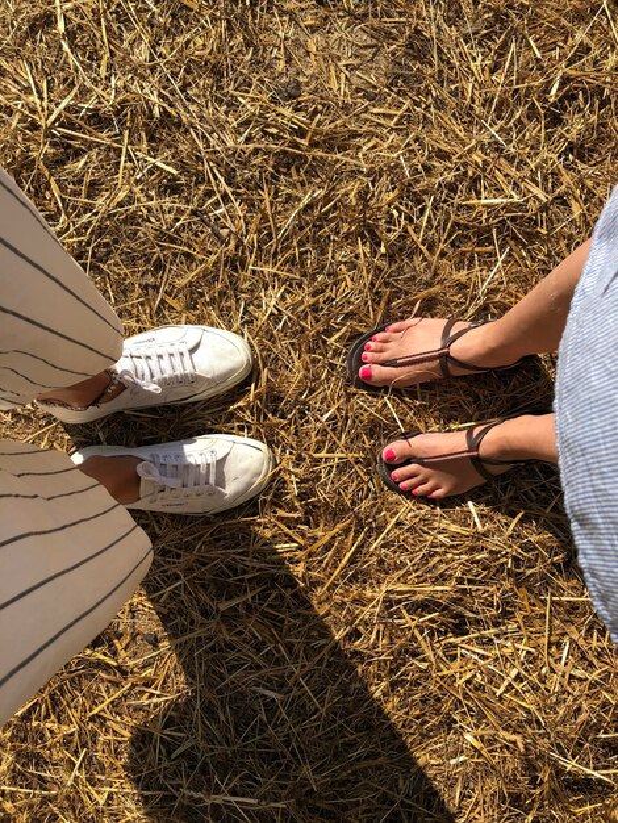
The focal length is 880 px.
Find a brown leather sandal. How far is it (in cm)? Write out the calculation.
Position in the image: (421, 356)
Opposite edges: (346, 360), (533, 355)
Size in the image = √((533 - 346)² + (360 - 355)²) = 187 px
Physical size ≈ 22.1 cm
Distance = focal length · physical size / size in the image = 880 · 22.1 / 187 = 104.0 cm
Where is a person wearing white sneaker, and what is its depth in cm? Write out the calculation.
Position in the image: (155, 374)
Opposite edges: (42, 408), (247, 347)
Size in the image = √((247 - 42)² + (408 - 347)²) = 214 px
Physical size ≈ 25.5 cm
Distance = focal length · physical size / size in the image = 880 · 25.5 / 214 = 104.9 cm
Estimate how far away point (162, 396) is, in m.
1.059
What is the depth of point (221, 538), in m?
1.067
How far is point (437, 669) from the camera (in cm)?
104.7
